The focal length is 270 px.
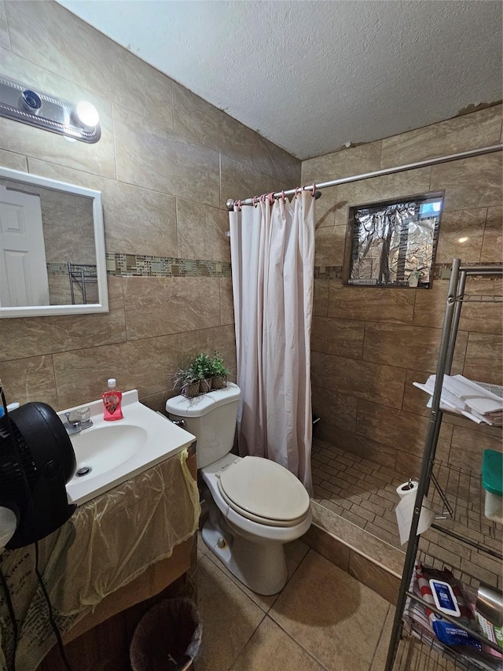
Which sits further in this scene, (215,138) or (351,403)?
(351,403)

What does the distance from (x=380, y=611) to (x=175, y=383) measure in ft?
4.69

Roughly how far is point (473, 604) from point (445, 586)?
79mm

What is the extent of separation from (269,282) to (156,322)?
66 centimetres

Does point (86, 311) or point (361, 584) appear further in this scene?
point (361, 584)

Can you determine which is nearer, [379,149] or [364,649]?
[364,649]

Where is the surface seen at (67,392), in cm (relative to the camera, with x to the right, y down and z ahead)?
(-77, 24, 115)

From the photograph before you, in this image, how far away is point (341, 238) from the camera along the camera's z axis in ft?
6.78

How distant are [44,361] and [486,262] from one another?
7.44ft

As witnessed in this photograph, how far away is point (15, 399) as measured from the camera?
3.36ft

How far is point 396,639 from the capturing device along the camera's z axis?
945 millimetres

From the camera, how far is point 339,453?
86.2 inches

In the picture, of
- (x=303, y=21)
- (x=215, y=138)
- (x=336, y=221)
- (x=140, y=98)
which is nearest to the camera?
(x=303, y=21)

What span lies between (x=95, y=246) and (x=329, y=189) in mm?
1717

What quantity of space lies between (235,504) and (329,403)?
1.29m

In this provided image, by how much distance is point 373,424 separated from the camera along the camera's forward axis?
2.07 metres

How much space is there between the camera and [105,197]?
46.1 inches

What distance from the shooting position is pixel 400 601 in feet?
3.07

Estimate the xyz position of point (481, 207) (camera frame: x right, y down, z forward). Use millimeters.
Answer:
(1295, -722, 1549)

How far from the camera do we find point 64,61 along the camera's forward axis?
103 centimetres

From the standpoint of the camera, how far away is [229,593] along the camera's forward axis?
132 cm

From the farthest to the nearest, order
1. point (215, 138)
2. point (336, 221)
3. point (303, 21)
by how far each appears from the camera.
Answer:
point (336, 221)
point (215, 138)
point (303, 21)

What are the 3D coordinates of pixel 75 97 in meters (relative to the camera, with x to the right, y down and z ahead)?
(-0.68, -0.92, 1.06)
